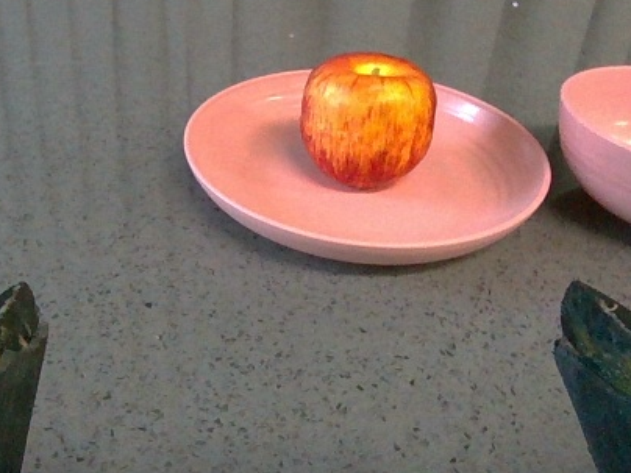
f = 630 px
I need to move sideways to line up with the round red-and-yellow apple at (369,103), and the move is 0.056 metres to the right.
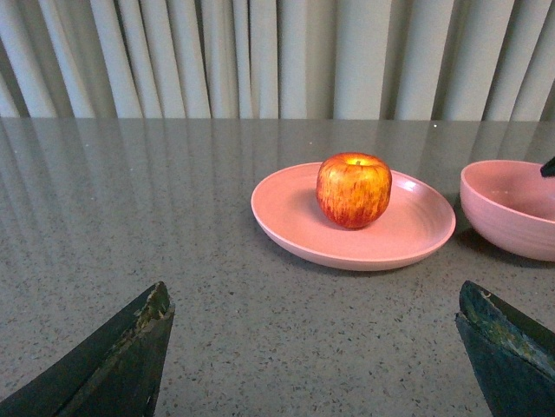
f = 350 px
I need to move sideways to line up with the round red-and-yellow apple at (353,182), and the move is 0.056 metres to the right.
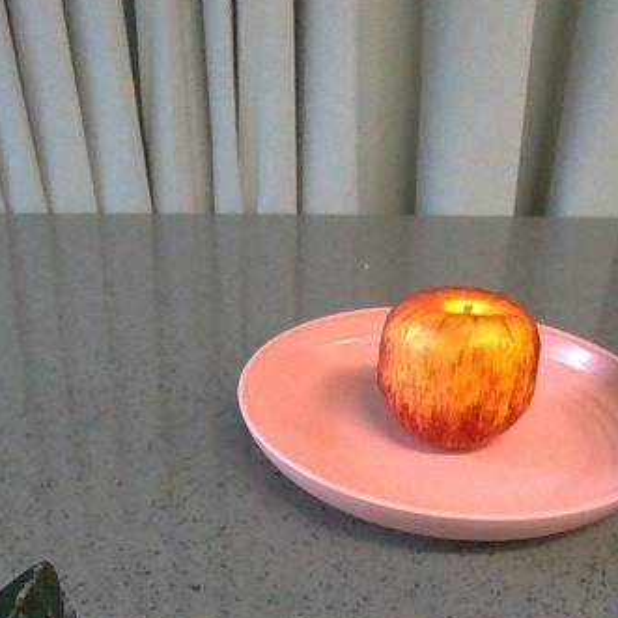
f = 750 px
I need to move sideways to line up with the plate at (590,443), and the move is 0.124 metres to the right.
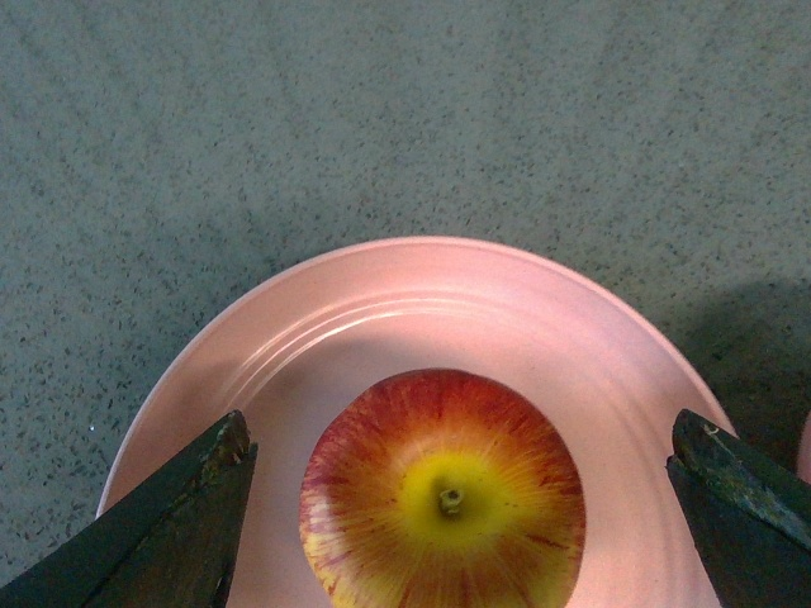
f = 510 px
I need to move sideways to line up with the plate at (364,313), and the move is 0.024 metres to the left.
